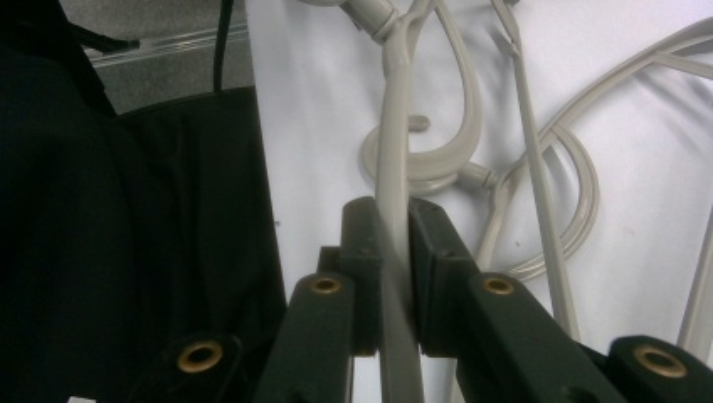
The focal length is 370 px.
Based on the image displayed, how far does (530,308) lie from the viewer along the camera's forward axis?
6.2 centimetres

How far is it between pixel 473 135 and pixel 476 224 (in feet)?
0.192

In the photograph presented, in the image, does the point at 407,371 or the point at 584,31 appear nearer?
the point at 407,371

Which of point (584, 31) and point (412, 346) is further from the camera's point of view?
point (584, 31)

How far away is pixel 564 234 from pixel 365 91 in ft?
0.513

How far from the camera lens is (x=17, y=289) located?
0.646 ft

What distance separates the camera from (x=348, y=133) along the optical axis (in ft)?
0.796

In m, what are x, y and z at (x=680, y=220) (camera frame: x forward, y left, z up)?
(0.209, -0.187, -0.011)

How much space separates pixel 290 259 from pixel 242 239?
0.090 metres

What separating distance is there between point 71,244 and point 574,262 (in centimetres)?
28.9

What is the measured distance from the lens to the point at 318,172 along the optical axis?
0.230 m

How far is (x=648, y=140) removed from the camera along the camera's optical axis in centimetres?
23.6

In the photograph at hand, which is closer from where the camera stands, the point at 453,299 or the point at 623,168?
the point at 453,299

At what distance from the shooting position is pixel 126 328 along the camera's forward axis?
0.219 m

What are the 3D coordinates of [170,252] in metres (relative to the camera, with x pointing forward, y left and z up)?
(0.261, 0.133, -0.037)

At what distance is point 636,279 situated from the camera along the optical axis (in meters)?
0.194

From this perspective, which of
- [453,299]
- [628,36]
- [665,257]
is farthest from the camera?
[628,36]

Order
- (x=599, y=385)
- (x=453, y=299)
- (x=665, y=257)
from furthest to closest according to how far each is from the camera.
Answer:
1. (x=665, y=257)
2. (x=453, y=299)
3. (x=599, y=385)

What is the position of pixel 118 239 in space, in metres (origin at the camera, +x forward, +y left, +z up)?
(0.234, 0.153, -0.025)

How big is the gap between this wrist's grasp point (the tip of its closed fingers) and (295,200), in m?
0.118

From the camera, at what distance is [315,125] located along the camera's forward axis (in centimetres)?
24.7

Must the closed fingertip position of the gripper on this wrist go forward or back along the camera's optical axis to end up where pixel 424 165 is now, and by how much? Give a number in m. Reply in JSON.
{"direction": "forward", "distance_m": 0.100}

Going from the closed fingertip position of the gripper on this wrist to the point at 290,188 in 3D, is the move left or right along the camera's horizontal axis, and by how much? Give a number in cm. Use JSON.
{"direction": "left", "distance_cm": 4.9}

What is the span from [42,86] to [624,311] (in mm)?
380

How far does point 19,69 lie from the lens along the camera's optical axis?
0.245 metres

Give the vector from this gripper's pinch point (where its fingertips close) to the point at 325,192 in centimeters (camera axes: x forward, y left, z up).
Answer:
(11.0, 2.7, 1.2)

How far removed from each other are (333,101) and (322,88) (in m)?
0.016
